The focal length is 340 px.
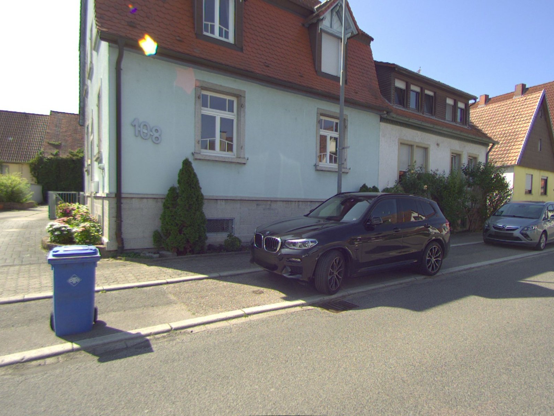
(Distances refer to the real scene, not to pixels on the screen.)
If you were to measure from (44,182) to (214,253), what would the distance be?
3583 centimetres

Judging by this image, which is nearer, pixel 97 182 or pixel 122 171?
pixel 122 171

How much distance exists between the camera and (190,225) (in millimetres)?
7913

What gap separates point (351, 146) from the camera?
12087mm

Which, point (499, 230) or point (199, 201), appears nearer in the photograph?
point (199, 201)

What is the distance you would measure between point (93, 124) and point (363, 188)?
865 centimetres

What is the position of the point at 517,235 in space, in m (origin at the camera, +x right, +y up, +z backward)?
(8.09, -0.89, -11.21)

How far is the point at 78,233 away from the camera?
25.7 feet

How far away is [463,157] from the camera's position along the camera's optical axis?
1675cm

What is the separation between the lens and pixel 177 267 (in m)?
6.85

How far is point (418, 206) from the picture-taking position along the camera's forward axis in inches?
283

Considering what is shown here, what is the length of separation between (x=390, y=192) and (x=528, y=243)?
17.0 feet

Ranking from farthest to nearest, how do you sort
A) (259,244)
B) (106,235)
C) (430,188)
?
1. (430,188)
2. (106,235)
3. (259,244)

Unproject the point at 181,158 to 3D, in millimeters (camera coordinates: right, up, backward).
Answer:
(-2215, 1096, -8048)

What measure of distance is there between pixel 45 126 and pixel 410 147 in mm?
40001

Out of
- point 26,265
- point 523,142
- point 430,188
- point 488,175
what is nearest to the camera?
point 26,265

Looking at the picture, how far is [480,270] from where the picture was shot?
24.6 ft

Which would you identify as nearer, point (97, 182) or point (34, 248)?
point (34, 248)

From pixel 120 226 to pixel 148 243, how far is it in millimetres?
713

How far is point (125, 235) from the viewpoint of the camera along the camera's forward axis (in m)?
7.94

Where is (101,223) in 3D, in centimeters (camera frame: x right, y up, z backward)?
(-414, -36, -817)

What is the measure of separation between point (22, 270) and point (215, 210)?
4251 millimetres

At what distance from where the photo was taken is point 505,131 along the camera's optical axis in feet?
69.9
